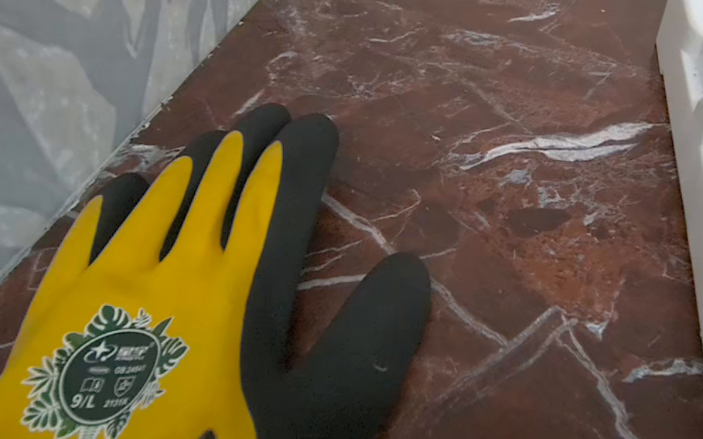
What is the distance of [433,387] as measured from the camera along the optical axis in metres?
0.182

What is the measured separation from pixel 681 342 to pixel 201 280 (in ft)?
0.555

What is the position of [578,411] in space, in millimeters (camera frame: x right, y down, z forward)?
(76, 60, 166)

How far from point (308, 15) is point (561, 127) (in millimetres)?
180

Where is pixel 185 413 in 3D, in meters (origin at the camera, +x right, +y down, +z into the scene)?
(-0.043, 0.049, 0.162)

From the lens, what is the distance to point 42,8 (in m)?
0.311

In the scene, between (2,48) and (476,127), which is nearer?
(476,127)

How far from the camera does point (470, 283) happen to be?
20.2cm

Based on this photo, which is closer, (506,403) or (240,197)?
(506,403)

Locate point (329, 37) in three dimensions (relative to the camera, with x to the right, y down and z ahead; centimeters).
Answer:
(-1.1, -10.5, 32.1)

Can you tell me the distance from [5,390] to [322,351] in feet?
0.289

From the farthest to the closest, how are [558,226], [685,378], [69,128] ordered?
[69,128]
[558,226]
[685,378]

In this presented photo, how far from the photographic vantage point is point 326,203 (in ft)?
0.793

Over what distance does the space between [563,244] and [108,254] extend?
17.0 centimetres

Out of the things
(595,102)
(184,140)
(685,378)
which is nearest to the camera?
(685,378)

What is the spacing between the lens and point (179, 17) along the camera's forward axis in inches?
15.44

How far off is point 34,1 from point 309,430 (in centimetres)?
26.4

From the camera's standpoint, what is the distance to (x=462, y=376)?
182 mm

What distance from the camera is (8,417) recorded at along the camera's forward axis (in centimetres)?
17.4

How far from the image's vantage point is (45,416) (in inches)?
6.90

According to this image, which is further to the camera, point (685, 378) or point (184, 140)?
point (184, 140)

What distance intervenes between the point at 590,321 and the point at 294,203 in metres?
0.119

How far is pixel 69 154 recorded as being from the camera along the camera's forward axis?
1.122 feet
